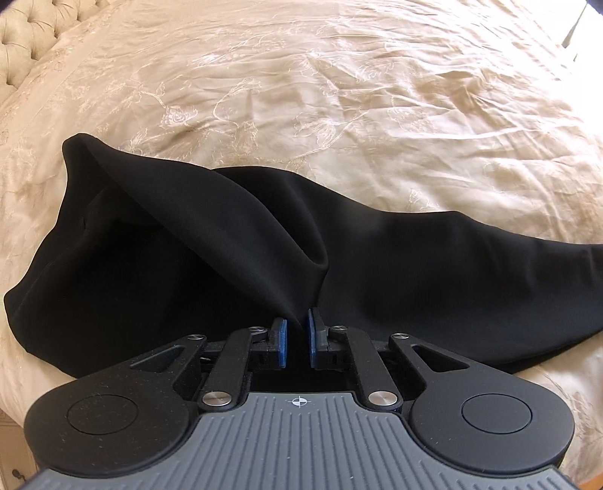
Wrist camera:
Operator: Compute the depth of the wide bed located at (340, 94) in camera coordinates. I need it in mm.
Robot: Looks like 301 mm.
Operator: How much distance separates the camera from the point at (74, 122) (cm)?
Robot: Estimated at 35.8 cm.
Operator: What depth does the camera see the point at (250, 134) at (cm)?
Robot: Around 28.2 cm.
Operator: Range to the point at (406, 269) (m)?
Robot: 0.178 m from the camera.
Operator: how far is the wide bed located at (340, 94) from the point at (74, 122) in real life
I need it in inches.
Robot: Just about 19.0 in.
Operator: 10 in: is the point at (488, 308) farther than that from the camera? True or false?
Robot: false
